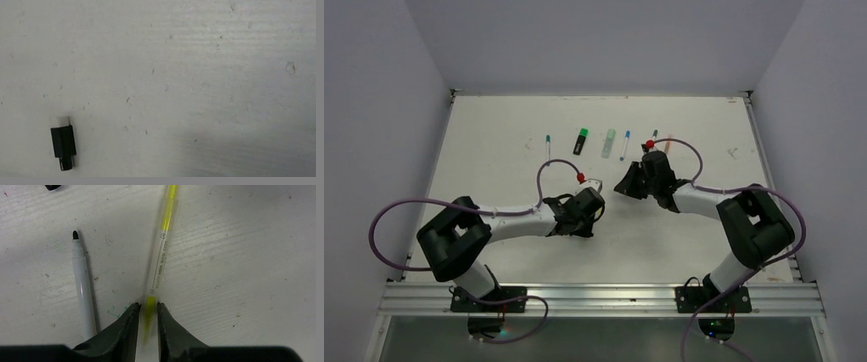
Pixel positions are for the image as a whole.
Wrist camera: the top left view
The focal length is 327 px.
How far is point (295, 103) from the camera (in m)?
0.145
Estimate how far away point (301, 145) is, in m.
0.146
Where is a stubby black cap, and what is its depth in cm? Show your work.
Pixel: (63, 146)
Opposite edges: (61, 127), (68, 169)
Apparent span = sqrt((68 - 61)^2 + (169 - 127)^2) = 43 px
Real span: about 3.2 cm
Depth = focal length * real span / apparent span = 327 * 3.2 / 43 = 24.3 cm
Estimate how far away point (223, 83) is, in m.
0.165
